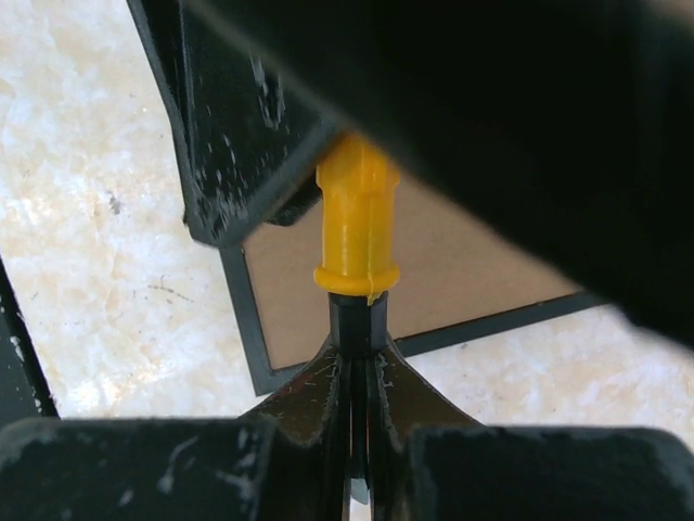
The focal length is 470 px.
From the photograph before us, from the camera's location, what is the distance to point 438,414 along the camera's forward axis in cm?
7.8

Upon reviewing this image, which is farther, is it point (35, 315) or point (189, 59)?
point (35, 315)

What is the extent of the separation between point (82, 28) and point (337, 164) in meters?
0.300

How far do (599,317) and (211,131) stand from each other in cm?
40.2

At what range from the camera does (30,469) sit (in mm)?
33

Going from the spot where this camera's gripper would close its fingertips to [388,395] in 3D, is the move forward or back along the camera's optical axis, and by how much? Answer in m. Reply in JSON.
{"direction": "back", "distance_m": 0.064}

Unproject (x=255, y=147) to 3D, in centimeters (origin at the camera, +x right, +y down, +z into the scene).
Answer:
(-1.8, -2.2, 9.2)

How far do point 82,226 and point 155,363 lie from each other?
10.7cm

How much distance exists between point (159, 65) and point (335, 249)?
0.164 feet

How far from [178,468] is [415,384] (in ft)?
0.213

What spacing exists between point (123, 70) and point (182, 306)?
0.537ft

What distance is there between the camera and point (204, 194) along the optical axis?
4.06 inches

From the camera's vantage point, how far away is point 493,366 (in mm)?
389

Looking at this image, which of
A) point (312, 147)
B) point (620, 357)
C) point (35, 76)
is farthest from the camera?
point (620, 357)

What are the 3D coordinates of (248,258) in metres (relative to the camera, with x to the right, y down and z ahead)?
(-0.069, -0.001, 0.337)

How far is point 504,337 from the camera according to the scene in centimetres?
38.8

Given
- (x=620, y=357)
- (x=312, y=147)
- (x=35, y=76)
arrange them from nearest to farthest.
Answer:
(x=312, y=147)
(x=35, y=76)
(x=620, y=357)

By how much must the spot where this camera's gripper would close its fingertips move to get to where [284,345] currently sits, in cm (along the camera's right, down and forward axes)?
(-5.0, 4.1, 20.0)

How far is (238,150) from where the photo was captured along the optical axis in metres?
0.094

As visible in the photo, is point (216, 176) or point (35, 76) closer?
point (216, 176)

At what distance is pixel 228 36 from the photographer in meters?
0.086

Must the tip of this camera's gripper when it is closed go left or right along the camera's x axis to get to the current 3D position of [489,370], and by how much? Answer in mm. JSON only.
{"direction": "right", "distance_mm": 116}

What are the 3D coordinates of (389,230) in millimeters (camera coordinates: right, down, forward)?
(10, -7, 105)

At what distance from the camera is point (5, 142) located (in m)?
0.312

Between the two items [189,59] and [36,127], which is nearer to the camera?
[189,59]

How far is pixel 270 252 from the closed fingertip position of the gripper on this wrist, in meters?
0.201

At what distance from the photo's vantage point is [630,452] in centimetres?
3.1
